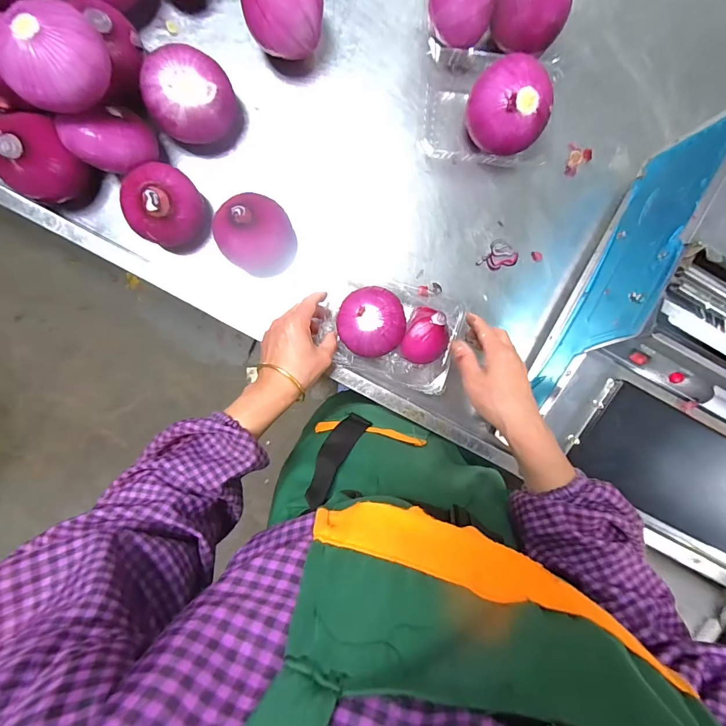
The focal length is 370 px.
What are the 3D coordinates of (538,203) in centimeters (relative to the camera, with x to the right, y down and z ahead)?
(24.2, -22.0, 51.2)

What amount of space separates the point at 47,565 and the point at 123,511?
53 mm

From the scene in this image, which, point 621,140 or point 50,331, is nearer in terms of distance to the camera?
point 621,140

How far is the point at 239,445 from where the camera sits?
0.340 m

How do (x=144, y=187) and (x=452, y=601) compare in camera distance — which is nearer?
(x=452, y=601)

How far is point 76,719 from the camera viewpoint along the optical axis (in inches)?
5.44

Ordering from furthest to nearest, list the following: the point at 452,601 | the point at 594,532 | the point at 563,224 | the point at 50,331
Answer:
1. the point at 50,331
2. the point at 563,224
3. the point at 594,532
4. the point at 452,601

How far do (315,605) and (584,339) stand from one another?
42.2 cm

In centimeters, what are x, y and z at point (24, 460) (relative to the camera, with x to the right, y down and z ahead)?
(-118.2, 34.1, 129.3)

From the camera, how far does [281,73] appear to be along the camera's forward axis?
48.4 cm

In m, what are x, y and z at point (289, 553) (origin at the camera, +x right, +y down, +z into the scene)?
(-0.039, 0.100, 0.195)

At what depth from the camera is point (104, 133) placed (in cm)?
39.9

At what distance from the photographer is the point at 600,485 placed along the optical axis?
32.8 centimetres

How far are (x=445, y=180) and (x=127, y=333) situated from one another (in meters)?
1.162

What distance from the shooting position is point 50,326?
127.9cm

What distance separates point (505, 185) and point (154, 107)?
17.46 inches

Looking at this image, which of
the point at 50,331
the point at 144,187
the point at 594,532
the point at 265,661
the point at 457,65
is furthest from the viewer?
the point at 50,331

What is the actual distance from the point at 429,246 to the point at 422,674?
0.474 m

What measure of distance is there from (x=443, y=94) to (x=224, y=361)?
37.93 inches

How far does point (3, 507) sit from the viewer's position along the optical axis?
131.0 centimetres

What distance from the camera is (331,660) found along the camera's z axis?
0.148m

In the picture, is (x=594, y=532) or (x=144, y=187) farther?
(x=144, y=187)

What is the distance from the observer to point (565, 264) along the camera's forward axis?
0.533 meters
